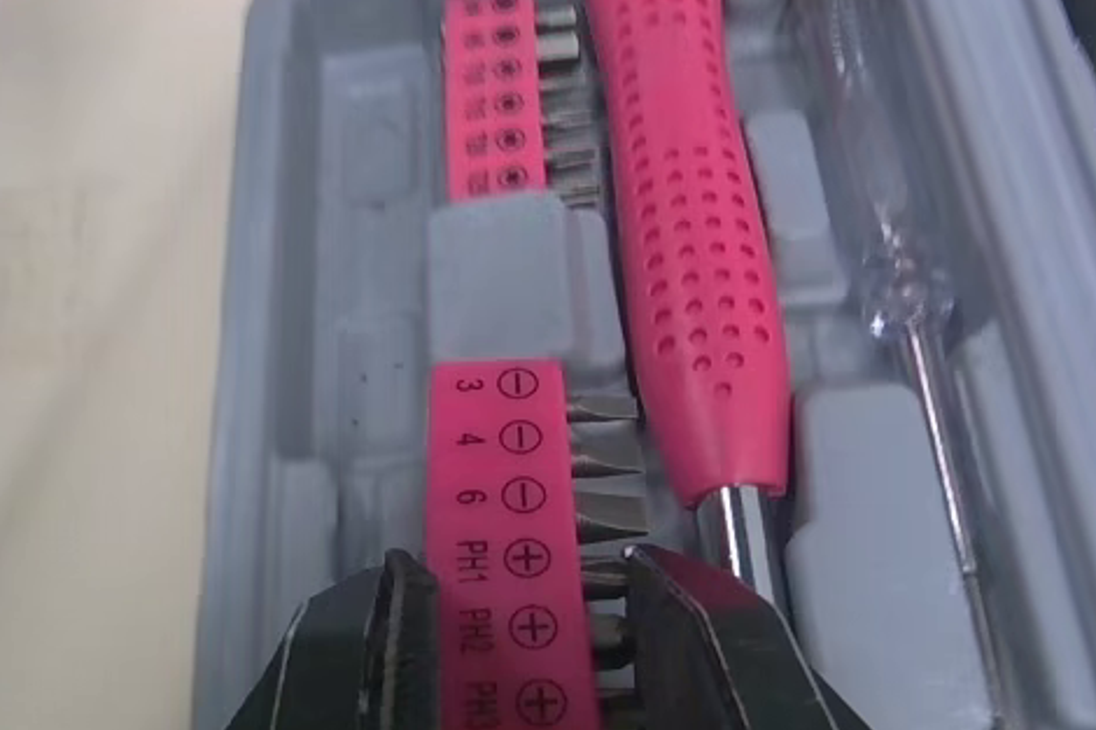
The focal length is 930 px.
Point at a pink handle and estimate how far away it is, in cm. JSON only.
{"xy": [693, 225], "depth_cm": 13.3}
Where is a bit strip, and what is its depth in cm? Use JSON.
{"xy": [500, 469], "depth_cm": 12.3}
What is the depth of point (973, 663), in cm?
11.1
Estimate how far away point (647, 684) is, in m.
0.09
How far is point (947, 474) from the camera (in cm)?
12.0
